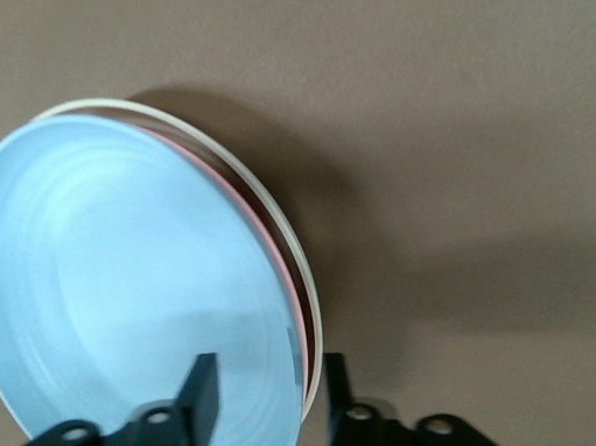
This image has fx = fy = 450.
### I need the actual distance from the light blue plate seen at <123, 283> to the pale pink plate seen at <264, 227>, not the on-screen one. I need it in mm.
My estimate is 90 mm.

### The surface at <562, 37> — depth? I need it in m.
Close to 0.143 m.

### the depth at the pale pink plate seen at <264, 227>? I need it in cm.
Close to 16.9 cm.

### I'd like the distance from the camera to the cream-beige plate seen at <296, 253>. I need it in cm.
It's about 18.3 cm away.

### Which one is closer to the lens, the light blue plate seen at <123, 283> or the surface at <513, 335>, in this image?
Closer: the surface at <513, 335>

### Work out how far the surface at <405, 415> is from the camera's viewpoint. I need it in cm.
That's 20.4 cm.

